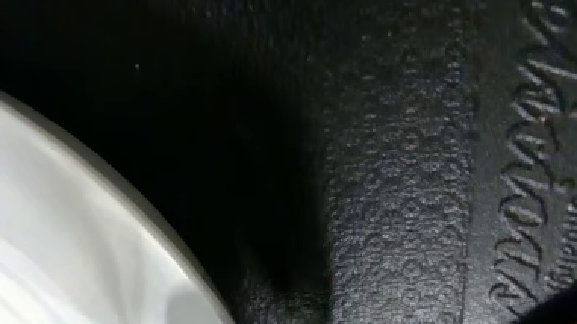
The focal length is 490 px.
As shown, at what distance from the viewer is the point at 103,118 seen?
0.087 meters

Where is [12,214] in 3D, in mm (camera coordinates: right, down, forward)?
(-50, 9, 83)

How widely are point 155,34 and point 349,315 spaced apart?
0.068 m

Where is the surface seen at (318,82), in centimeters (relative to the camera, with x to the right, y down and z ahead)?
(0.5, -1.4, 8.6)

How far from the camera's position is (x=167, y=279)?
3.33 inches

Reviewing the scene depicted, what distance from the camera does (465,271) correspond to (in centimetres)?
10.0

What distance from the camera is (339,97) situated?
0.286 feet

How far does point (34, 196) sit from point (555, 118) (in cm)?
9.0

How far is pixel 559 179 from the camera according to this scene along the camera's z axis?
0.094 m

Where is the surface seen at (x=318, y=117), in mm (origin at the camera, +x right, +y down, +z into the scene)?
(5, -8, 88)

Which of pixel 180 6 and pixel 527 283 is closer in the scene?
pixel 180 6

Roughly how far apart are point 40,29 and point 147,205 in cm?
3.6

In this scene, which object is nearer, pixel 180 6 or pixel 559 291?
pixel 180 6

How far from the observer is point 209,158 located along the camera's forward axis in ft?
0.297

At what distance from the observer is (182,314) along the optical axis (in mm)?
88

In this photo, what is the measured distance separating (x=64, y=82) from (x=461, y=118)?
70mm

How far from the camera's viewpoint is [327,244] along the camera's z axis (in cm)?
9.8

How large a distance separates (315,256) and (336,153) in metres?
0.022

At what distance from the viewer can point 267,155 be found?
9.1cm
